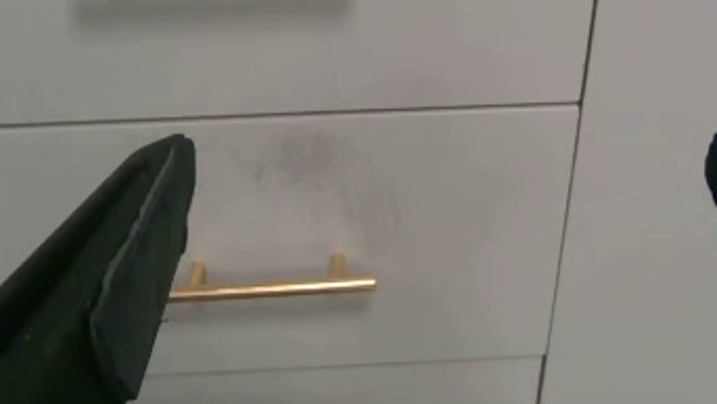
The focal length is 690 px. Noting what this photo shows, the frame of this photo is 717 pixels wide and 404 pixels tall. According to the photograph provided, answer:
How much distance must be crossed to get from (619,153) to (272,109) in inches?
8.46

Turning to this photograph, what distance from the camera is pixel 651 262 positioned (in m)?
0.477

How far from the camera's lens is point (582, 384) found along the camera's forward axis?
1.854ft

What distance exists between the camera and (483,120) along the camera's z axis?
1.306 ft

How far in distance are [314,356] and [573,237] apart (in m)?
0.215

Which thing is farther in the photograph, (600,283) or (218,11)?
(600,283)

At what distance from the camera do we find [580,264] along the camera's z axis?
47.5cm

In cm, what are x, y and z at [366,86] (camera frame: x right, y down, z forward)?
(0.5, -6.5, 38.4)

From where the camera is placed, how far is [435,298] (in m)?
0.492

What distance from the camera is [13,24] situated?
35.7 centimetres

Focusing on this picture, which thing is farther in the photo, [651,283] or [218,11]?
[651,283]

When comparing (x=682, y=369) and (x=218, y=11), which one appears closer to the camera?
(x=218, y=11)

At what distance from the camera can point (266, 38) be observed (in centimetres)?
36.4

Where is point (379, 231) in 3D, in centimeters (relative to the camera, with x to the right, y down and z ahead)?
(1.5, 1.9, 45.0)

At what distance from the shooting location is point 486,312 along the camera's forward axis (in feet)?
1.653

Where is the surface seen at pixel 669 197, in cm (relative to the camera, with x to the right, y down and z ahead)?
(20.8, -0.3, 44.0)

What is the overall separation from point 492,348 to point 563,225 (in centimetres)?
13.0

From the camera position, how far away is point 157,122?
39.7cm

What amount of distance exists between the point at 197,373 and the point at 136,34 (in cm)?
28.4

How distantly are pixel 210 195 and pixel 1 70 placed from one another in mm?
132

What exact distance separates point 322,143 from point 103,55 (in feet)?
0.421
